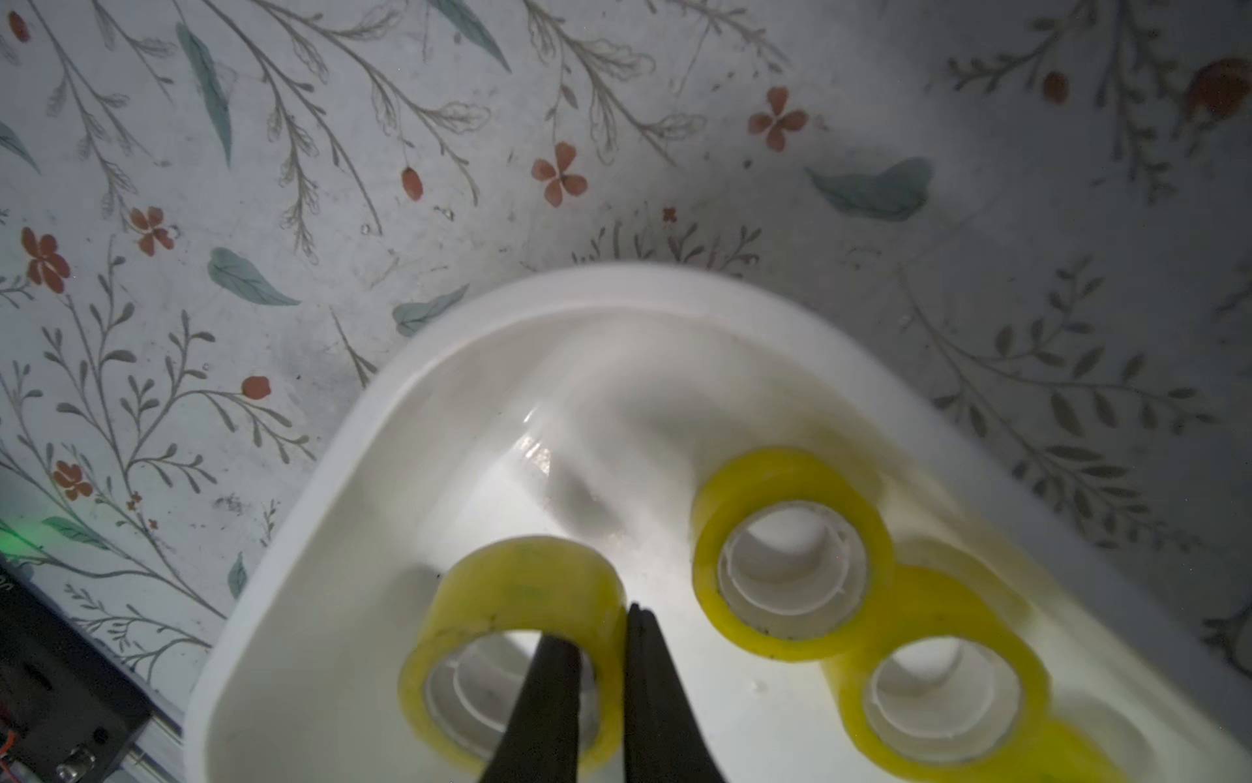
**Question:** Is the tape roll at (793, 583) more than 3 cm wide, edge to edge?
a) No
b) Yes
**Answer:** b

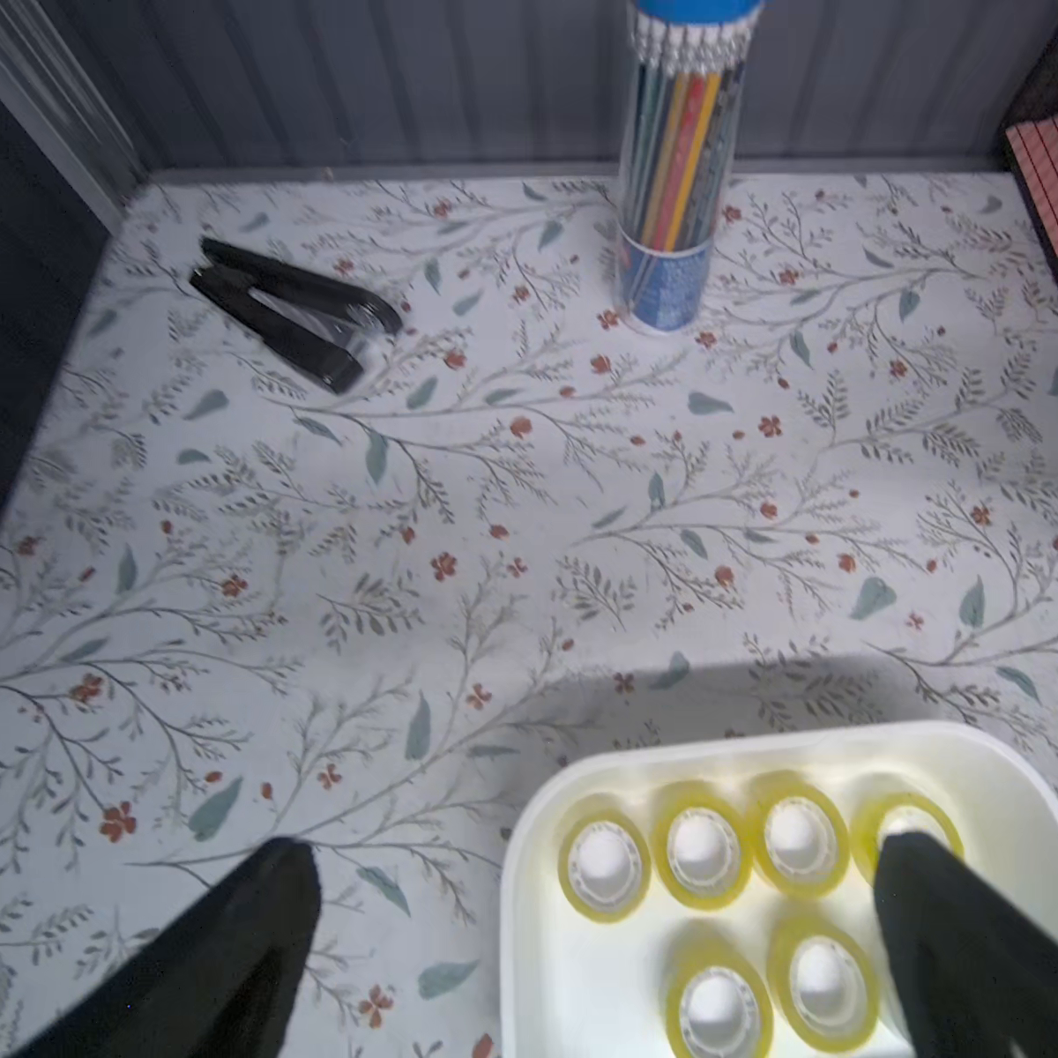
**Question:** Is the black stapler at (311, 314) more than 10 cm wide, edge to edge?
a) No
b) Yes
**Answer:** a

